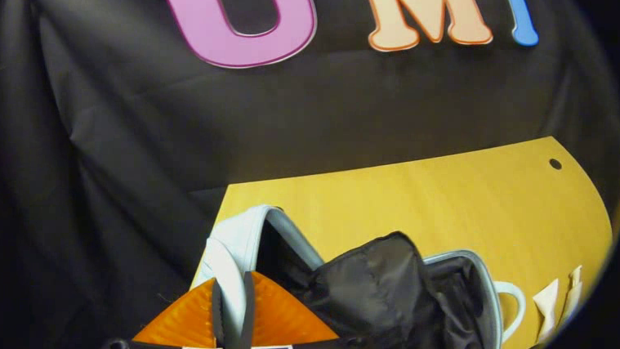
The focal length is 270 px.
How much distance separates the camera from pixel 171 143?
0.589 m

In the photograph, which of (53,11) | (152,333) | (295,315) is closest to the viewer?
(152,333)

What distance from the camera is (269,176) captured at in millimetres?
690

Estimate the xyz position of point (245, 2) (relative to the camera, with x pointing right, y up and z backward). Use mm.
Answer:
(-94, 363, -377)

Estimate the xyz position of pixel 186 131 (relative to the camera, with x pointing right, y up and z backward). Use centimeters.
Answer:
(-29.4, 12.0, -57.1)

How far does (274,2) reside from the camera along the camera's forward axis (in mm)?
384

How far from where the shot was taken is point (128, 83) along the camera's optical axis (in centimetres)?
45.7

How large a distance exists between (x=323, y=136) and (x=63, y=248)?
0.749 meters

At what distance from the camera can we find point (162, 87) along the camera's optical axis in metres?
0.481

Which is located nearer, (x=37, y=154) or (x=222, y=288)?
(x=222, y=288)

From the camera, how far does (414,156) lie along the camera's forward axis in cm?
66.9

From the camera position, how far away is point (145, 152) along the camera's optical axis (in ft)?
1.893

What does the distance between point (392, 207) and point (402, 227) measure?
6.2cm

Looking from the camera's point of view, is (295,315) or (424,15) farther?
(424,15)

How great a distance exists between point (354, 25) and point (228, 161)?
476 mm

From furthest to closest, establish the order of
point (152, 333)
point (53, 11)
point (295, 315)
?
point (53, 11), point (295, 315), point (152, 333)

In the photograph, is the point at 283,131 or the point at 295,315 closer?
the point at 295,315

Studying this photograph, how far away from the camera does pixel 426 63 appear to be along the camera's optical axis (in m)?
0.490

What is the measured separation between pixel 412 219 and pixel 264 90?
0.430m

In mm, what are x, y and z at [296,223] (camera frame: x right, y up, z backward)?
(-24, -115, -533)

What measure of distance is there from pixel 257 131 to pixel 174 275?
619mm

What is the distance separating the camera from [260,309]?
100 millimetres

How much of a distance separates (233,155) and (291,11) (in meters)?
0.414
